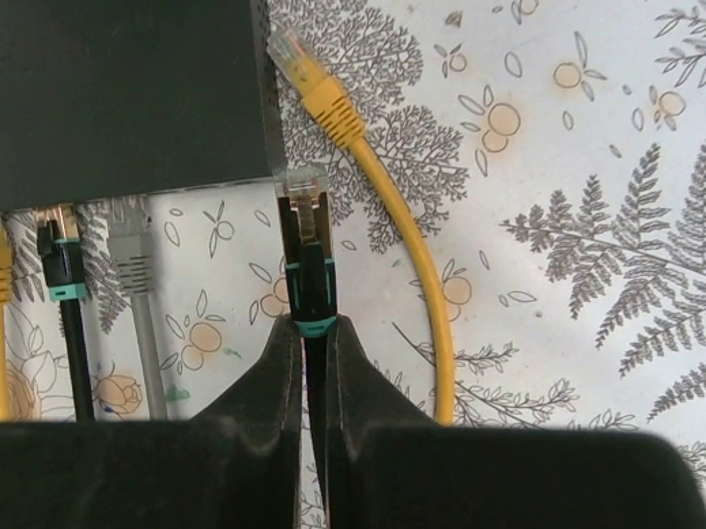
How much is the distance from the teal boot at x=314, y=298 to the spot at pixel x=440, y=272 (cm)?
7.3 cm
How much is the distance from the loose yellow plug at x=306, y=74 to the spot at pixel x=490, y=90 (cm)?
6.2 cm
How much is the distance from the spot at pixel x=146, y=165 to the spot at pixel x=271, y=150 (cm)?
4.1 cm
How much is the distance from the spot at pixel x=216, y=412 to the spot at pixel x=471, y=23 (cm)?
15.4 cm
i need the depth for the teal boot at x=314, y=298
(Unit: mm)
128 mm
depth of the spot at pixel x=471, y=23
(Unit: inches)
7.0 in
